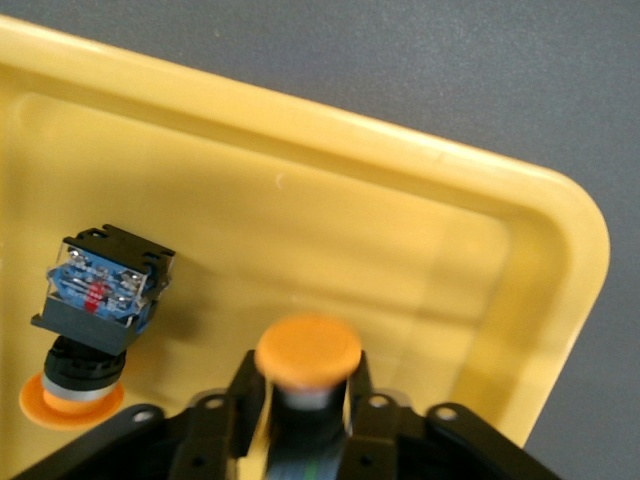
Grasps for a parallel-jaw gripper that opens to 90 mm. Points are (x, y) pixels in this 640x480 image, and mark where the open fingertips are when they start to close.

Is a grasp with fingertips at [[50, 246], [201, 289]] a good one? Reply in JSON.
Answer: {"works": true}

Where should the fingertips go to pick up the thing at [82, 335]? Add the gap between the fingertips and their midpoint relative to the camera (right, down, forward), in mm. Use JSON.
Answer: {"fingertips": [[41, 292], [173, 345]], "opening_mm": 61, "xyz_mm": [-95, 35, 171]}

